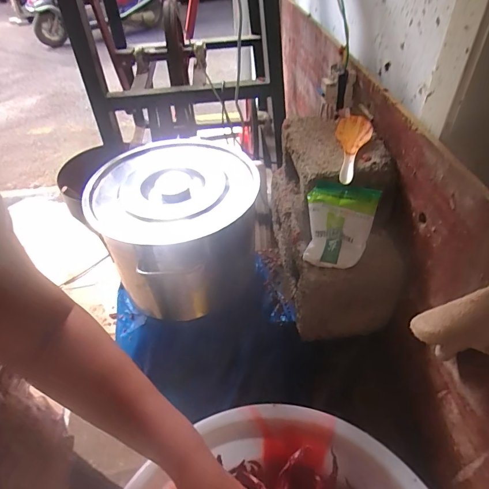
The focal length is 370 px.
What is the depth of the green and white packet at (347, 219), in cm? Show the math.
Edges: (341, 184), (341, 269)
True size ≈ 14.8 cm
Size in the image = 269 − 184 = 85 px
Depth = focal length × true size ÷ size in the image = 370 × 14.8 ÷ 85 = 64.4 cm
